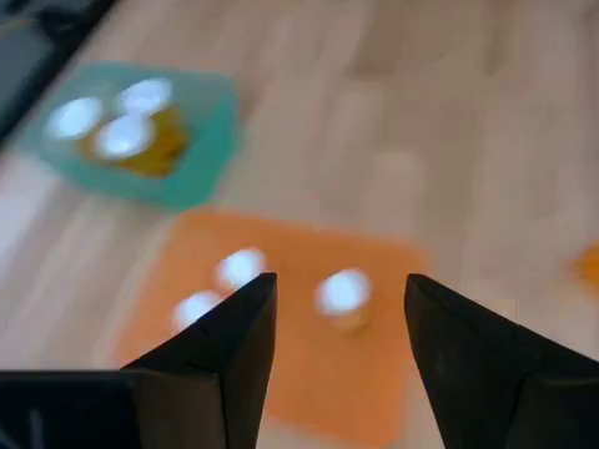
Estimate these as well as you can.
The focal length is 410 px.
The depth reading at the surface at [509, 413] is 0.062 m.
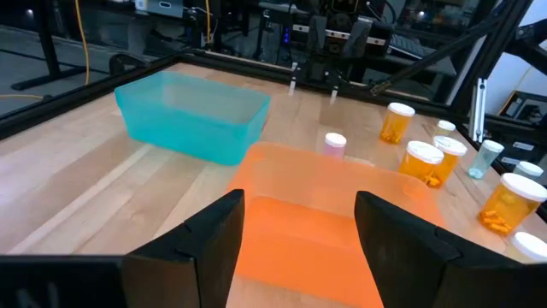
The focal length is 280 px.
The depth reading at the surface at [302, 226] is 0.302 m.
